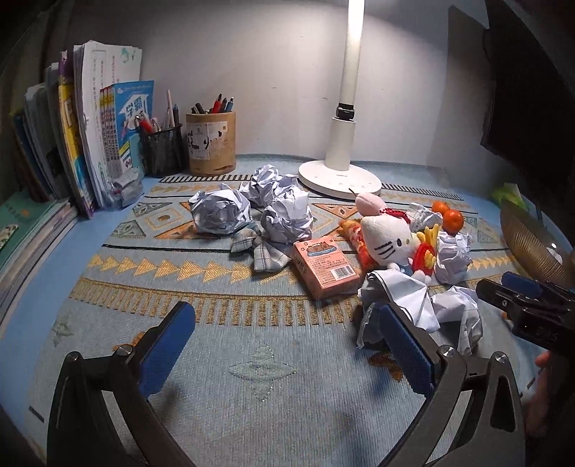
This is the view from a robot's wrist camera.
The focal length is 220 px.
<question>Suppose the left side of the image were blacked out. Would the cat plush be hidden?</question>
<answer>No.</answer>
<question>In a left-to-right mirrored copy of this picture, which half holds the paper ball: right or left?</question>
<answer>Left.</answer>
